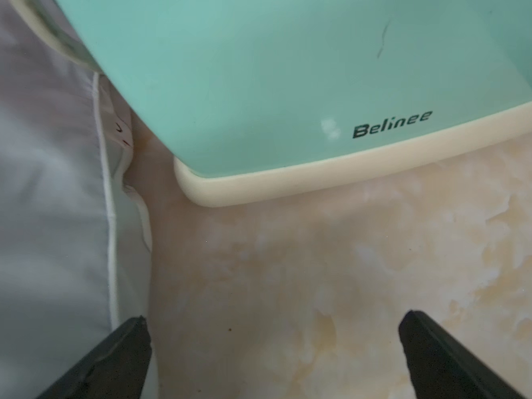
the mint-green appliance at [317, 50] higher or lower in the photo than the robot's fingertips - Higher.
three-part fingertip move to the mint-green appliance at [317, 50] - Right by 13mm, then up by 84mm, then forward by 45mm.
